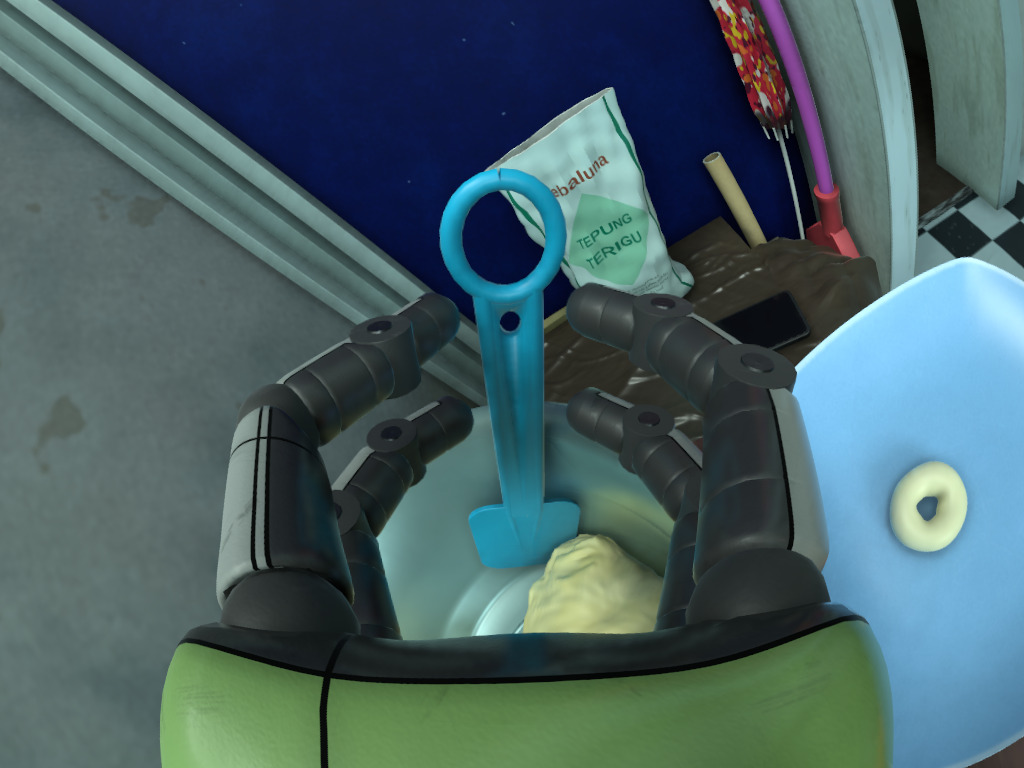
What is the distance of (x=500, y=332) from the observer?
0.440ft

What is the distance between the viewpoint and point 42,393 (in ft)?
0.596

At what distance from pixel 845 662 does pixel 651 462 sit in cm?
9.0

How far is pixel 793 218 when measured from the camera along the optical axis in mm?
552

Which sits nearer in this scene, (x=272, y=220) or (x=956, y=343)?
(x=956, y=343)

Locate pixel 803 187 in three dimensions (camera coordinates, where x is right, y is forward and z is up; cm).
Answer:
(44.2, 50.8, 29.8)

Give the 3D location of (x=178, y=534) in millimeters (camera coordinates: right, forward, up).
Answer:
(-247, 242, -111)

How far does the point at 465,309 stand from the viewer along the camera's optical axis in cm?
63.8

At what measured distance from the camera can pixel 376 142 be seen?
0.427m

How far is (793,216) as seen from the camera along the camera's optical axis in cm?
54.9

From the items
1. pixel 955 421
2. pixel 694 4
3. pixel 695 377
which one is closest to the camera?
pixel 695 377

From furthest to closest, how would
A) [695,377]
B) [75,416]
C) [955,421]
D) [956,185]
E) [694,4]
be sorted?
[956,185], [694,4], [75,416], [955,421], [695,377]

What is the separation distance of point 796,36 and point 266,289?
0.647 meters

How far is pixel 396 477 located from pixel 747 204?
57.8 cm

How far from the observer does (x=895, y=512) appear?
153mm

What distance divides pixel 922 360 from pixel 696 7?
1.418 ft

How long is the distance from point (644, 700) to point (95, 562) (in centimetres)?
33.8

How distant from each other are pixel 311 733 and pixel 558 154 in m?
0.444

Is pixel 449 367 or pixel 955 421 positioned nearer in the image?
pixel 955 421

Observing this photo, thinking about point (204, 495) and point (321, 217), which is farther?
point (321, 217)

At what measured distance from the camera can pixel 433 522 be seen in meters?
0.261

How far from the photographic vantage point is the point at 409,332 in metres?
0.102

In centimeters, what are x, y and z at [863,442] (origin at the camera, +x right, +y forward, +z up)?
(20.1, 19.0, -3.4)
